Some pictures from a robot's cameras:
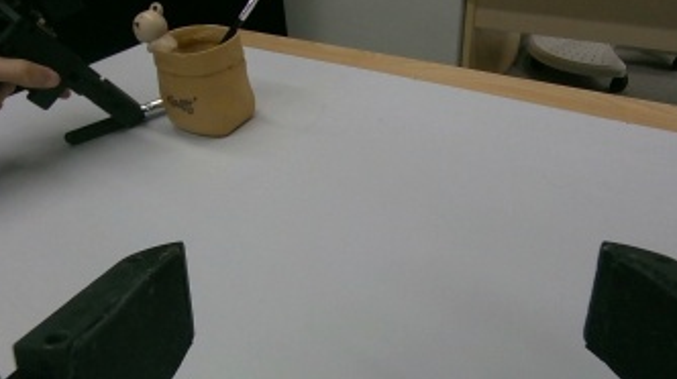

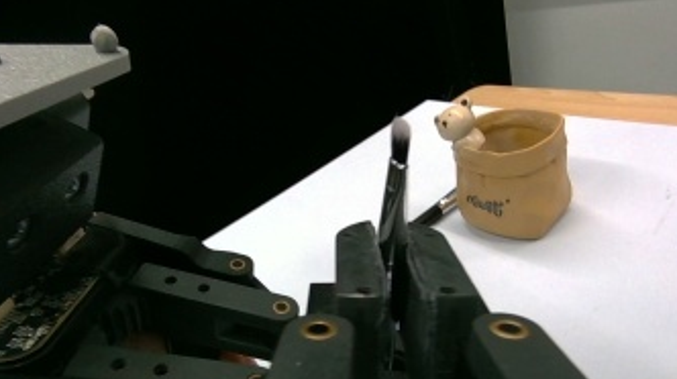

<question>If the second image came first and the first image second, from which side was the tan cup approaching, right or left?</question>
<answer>right</answer>
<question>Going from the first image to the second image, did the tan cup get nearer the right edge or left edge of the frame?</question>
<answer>right edge</answer>
